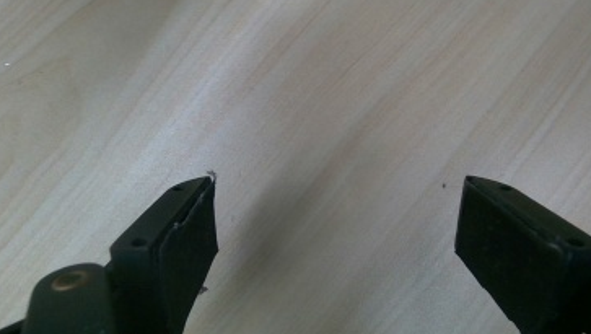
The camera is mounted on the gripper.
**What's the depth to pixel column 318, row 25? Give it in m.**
0.150 m

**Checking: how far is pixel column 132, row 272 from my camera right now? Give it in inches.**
2.5 in

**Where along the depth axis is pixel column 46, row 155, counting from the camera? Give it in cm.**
14.1 cm

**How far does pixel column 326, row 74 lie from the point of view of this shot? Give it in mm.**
149 mm

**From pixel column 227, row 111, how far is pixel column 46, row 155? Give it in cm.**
7.3 cm

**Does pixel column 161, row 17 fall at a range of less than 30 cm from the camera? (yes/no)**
yes

